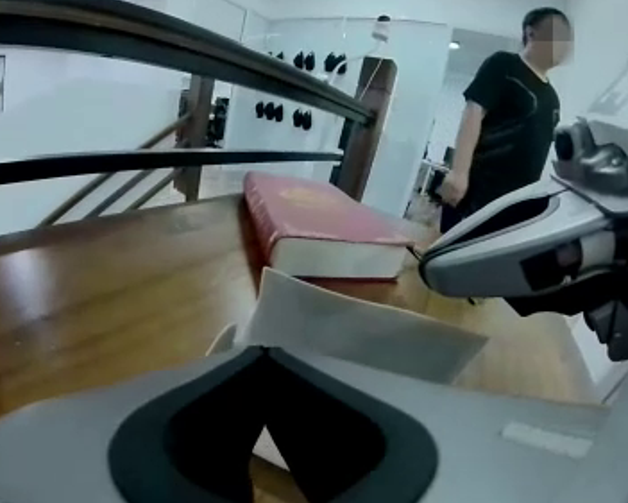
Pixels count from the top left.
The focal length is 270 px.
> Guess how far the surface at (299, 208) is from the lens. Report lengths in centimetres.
approx. 34.5 cm
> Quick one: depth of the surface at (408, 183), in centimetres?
approx. 306.7 cm
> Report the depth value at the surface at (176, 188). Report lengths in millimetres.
approx. 2065 mm
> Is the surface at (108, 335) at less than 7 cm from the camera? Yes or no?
no
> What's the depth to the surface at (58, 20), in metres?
approx. 0.153 m
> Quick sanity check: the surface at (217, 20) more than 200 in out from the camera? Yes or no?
no
